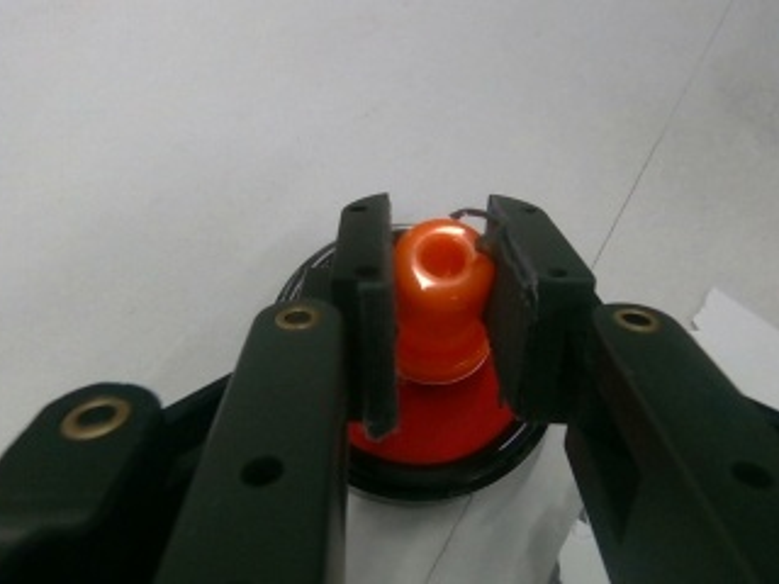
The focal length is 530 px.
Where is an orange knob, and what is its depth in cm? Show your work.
Pixel: (441, 271)
Edge pixels: (444, 220), (444, 383)
Size in the image = 383 − 220 = 163 px
Actual size ≈ 3.3 cm
Distance from the camera = focal length × actual size / size in the image = 530 × 3.3 / 163 = 10.7 cm
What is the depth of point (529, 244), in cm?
8.5
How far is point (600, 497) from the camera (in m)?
0.069
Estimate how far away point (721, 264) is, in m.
0.158
